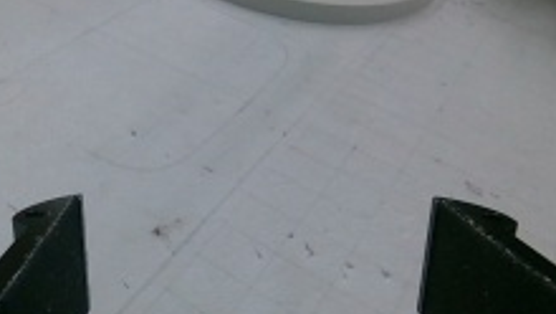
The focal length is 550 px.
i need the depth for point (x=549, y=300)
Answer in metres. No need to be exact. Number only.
0.08
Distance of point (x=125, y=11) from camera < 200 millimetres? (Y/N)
N.
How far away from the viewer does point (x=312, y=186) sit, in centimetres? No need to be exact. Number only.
24
